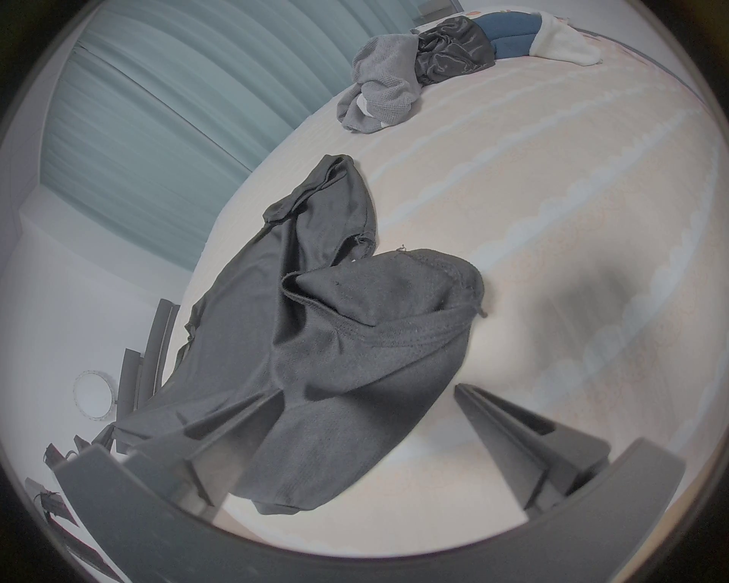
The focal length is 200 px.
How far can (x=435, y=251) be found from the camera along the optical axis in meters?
0.115

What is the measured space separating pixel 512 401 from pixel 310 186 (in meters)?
0.291

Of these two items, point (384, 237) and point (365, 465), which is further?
point (384, 237)

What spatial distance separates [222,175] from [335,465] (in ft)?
6.015

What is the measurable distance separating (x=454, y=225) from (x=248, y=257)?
0.322m

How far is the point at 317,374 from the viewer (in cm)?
13.0

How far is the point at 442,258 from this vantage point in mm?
102

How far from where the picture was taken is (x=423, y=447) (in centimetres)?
8.3

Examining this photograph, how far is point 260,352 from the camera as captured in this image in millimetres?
188

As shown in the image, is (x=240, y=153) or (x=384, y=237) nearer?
(x=384, y=237)

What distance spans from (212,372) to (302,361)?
0.225 m

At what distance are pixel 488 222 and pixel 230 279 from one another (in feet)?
1.264

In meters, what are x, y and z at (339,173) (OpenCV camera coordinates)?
(-0.032, -0.155, 0.233)

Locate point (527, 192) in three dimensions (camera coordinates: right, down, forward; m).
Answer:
(0.108, -0.065, 0.097)

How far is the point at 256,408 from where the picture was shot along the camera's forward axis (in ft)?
0.231

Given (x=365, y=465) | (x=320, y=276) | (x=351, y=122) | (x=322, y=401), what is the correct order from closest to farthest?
(x=365, y=465), (x=322, y=401), (x=320, y=276), (x=351, y=122)

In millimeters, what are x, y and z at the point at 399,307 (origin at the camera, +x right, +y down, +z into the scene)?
(20, 9, 107)

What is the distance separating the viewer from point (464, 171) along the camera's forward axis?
0.131 meters

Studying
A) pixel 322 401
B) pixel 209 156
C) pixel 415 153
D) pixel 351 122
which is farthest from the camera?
pixel 209 156

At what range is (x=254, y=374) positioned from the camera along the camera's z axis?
6.98 inches

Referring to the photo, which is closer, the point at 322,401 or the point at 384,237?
the point at 322,401

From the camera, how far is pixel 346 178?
0.220 m

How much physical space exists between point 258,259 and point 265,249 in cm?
1.9
